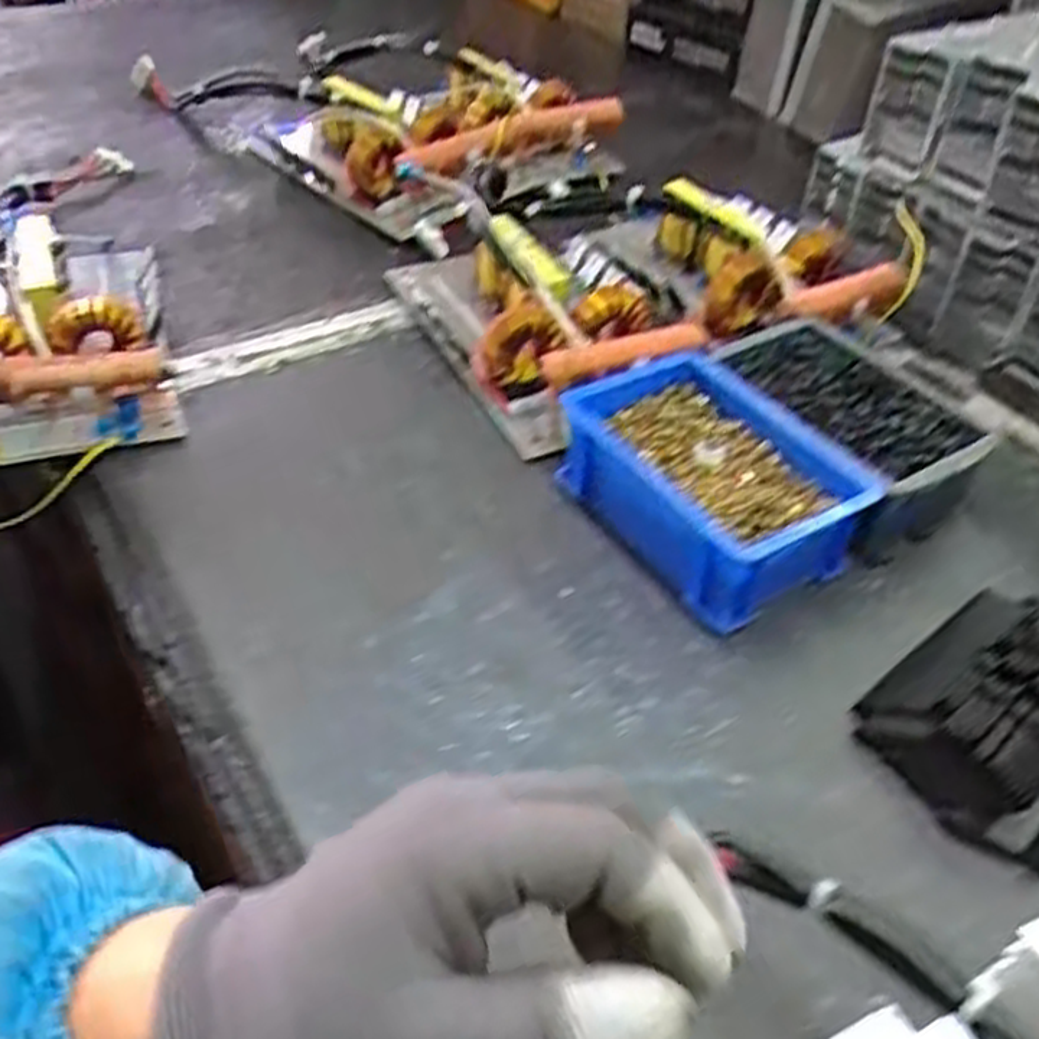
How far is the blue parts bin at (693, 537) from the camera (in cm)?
54.6
